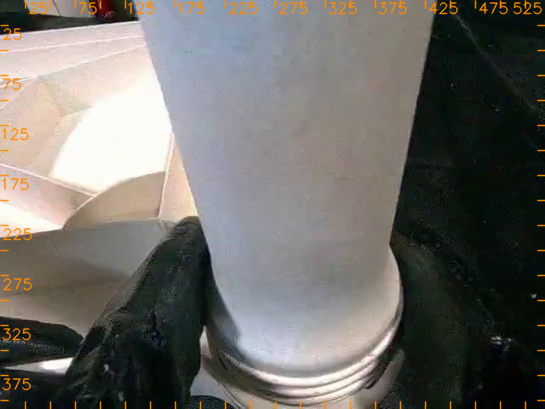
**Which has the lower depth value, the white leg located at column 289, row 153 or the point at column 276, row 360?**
The white leg located at column 289, row 153.

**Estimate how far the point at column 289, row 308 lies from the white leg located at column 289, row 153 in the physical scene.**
3.5 centimetres.

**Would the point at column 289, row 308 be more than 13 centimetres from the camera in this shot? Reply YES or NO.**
NO.

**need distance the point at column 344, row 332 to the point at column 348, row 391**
1.6 centimetres.

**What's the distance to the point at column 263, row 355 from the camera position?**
7.8 centimetres.

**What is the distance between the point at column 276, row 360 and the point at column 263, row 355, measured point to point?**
0.3 centimetres.

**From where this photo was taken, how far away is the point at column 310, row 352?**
7.5 centimetres.

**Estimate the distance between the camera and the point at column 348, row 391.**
7.8 centimetres.

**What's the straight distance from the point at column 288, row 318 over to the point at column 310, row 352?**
1.1 centimetres.

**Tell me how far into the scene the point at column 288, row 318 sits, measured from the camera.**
7.1 centimetres.

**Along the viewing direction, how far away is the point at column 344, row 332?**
7.5 centimetres.

